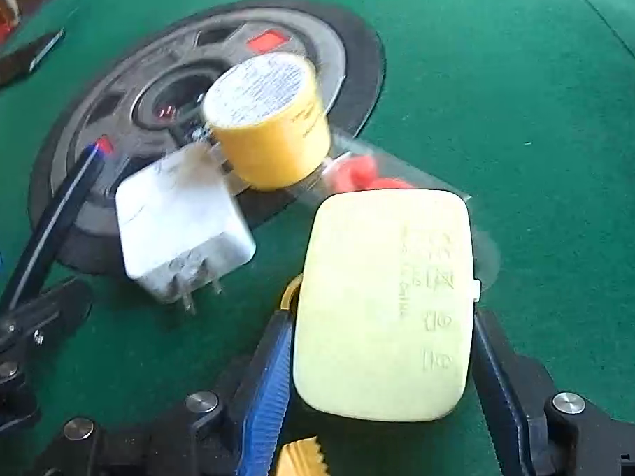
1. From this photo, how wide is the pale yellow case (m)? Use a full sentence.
The breadth of the pale yellow case is about 0.043 m.
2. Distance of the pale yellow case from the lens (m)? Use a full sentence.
In camera coordinates, the pale yellow case has a depth of 0.105 m.
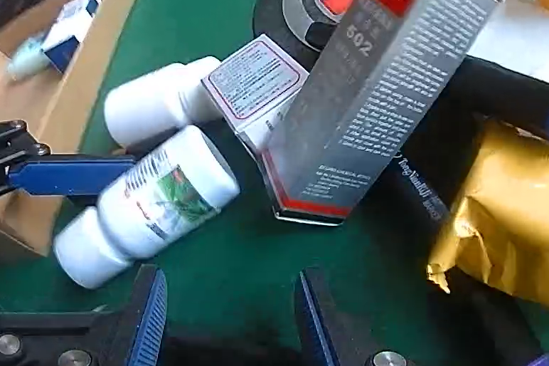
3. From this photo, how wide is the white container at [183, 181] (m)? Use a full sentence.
The breadth of the white container at [183, 181] is about 0.032 m.
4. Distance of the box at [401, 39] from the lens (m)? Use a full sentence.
In camera coordinates, the box at [401, 39] has a depth of 0.097 m.
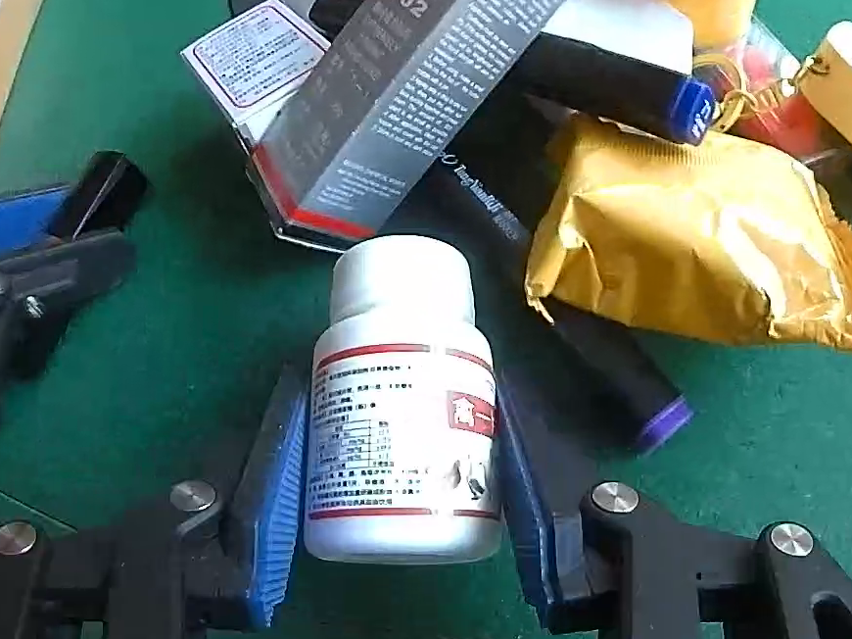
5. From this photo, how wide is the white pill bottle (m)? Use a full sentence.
The breadth of the white pill bottle is about 0.032 m.
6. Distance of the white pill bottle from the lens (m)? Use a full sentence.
In camera coordinates, the white pill bottle has a depth of 0.093 m.
